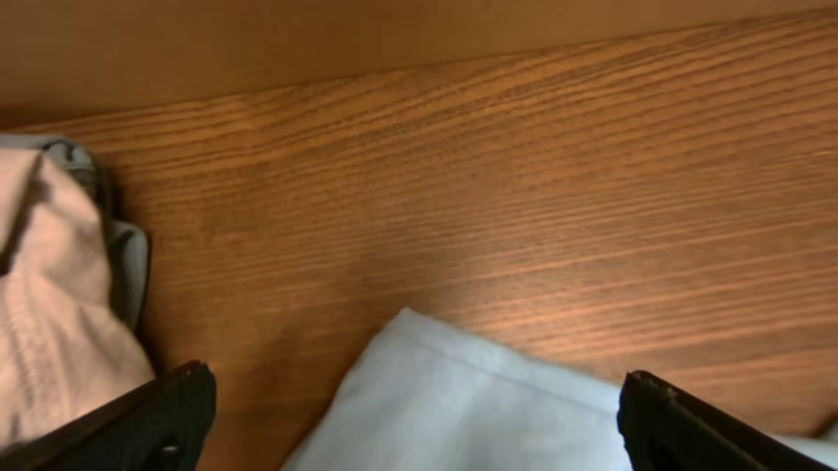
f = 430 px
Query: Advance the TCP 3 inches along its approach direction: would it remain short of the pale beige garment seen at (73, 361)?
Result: No.
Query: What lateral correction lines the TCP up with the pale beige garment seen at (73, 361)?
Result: 12.1 centimetres left.
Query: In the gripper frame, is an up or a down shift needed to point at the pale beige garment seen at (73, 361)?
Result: Down.
